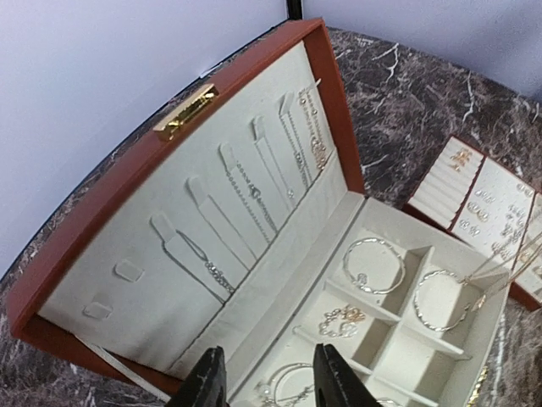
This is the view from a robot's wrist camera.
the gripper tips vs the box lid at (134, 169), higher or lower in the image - Lower
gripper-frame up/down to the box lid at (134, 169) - Up by 5.6 cm
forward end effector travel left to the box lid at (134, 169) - 4.1 cm
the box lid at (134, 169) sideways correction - Left by 5.4 cm
